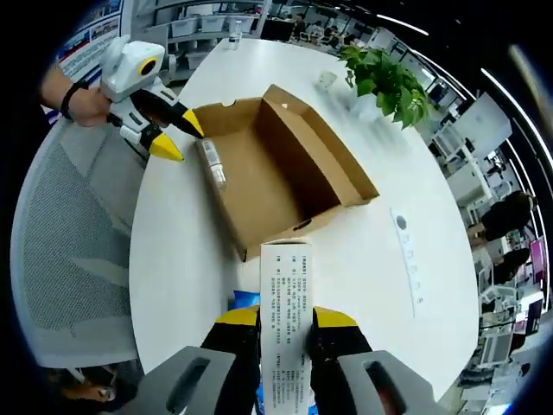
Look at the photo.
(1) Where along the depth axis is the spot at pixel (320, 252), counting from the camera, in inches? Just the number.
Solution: 12.6
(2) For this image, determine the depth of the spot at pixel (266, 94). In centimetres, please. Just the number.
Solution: 32.5
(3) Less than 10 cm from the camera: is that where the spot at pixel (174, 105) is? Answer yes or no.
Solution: no
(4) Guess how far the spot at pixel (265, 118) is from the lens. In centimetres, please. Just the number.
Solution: 34.7
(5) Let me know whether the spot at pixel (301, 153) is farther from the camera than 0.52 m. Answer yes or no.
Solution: no
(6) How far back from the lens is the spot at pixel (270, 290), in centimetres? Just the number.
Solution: 8.9
